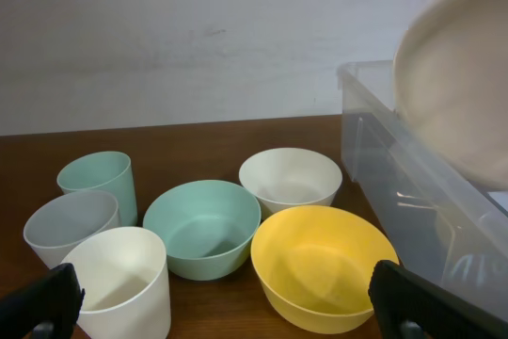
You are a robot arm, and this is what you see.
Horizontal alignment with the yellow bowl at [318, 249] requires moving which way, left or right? Right, judging by the image.
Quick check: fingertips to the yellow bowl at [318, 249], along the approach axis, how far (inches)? I'd say 6.9 inches.
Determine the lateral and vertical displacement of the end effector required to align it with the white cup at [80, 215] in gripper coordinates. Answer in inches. The in-plane displacement from the gripper axis to the white cup at [80, 215] amounts to 5.7 inches to the left and 3.9 inches down.
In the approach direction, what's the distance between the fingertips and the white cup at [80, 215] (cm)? 17.8 centimeters or so.
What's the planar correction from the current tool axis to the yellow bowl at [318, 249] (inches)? You'd move 3.6 inches to the right and 5.5 inches down.
